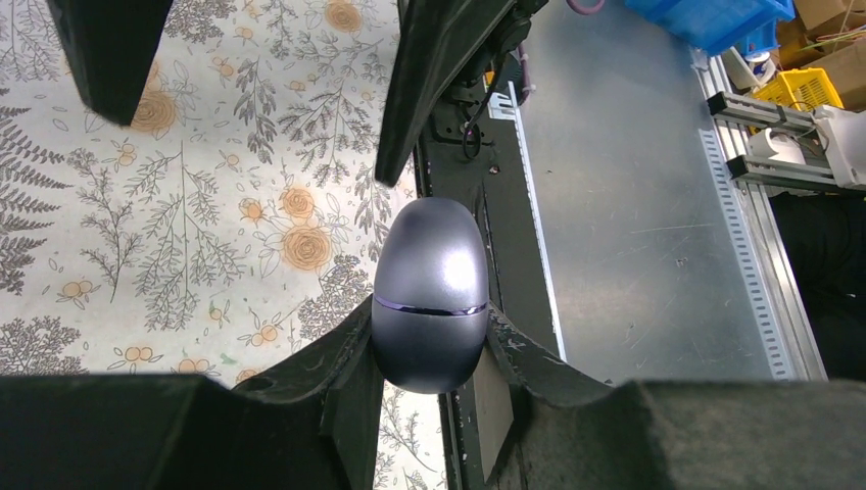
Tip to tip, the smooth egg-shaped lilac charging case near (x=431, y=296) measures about 0.047 meters.
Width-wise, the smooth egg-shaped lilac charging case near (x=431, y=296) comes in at 0.026 meters.
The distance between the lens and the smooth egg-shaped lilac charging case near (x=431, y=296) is 0.094 meters.
